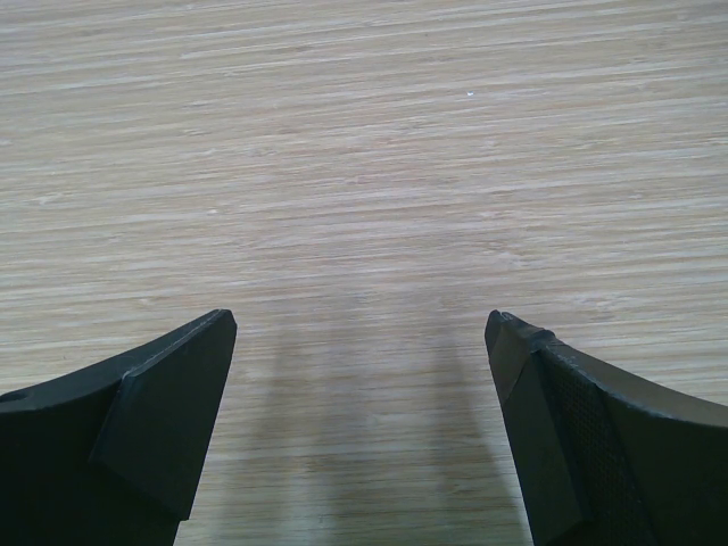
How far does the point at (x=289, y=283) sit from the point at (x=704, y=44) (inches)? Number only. 11.3
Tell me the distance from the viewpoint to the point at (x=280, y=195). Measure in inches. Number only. 9.5
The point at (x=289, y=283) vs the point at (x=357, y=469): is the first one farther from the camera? Yes
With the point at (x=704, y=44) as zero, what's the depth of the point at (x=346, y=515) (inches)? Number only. -3.7
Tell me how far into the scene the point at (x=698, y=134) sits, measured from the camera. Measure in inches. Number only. 9.4
